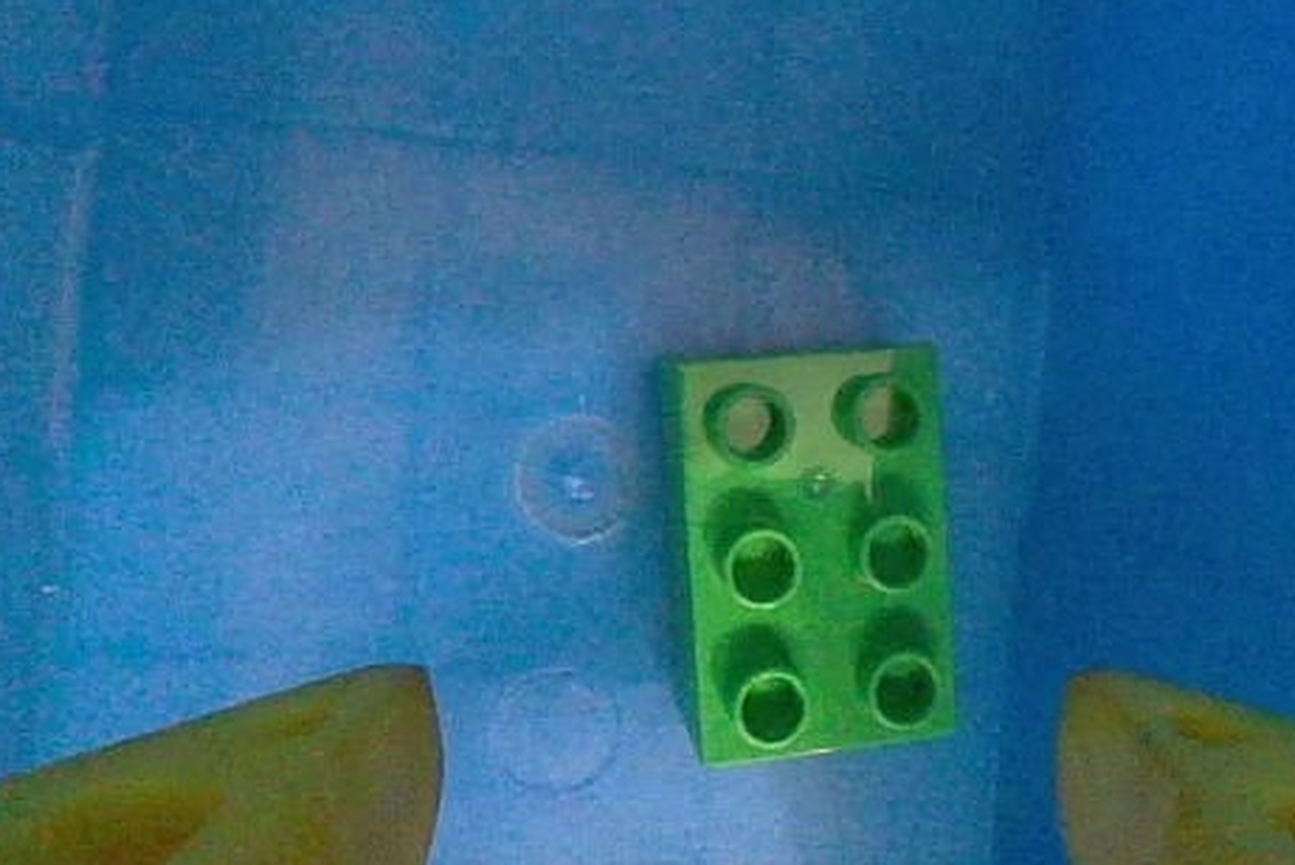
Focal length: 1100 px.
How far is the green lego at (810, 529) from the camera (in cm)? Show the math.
Actual span ≈ 4.7 cm
Edge pixels: (798, 356), (827, 750)
Span in the image = √((827 − 798)² + (750 − 356)²) = 395 px
Depth = focal length × actual span / span in the image = 1100 × 4.7 / 395 = 13.1 cm
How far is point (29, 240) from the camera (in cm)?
12.1
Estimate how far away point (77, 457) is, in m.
0.133
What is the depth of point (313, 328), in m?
0.138
